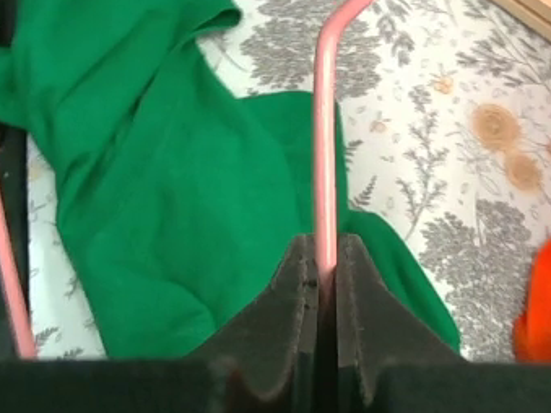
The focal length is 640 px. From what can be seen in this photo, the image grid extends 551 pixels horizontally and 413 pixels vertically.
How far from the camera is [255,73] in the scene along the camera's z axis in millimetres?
467

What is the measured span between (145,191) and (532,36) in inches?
13.62

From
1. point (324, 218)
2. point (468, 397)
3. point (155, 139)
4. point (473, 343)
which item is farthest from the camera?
point (473, 343)

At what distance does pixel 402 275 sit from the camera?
0.403m

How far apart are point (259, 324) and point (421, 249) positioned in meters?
0.363

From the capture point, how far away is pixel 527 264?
0.446 m

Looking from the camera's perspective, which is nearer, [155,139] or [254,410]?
[254,410]

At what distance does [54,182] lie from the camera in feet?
1.393

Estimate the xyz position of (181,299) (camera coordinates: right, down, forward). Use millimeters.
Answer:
(-49, 49, 347)

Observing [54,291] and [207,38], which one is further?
[207,38]

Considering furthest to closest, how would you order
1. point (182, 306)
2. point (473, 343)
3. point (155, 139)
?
1. point (473, 343)
2. point (155, 139)
3. point (182, 306)

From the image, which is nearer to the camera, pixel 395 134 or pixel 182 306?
pixel 182 306

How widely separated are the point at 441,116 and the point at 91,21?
255 millimetres

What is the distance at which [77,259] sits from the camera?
0.370 meters

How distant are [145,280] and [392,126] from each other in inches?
8.52

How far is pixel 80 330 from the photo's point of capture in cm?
40.0

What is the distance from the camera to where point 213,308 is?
351mm

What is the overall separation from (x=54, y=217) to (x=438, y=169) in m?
0.264

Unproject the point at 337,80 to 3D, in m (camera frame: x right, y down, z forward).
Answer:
(0.047, -0.095, 0.474)

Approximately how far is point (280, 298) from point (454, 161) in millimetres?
388

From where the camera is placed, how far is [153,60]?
417 mm

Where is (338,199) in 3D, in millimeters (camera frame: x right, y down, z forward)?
(41, -5, 410)

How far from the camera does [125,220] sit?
36.9 centimetres
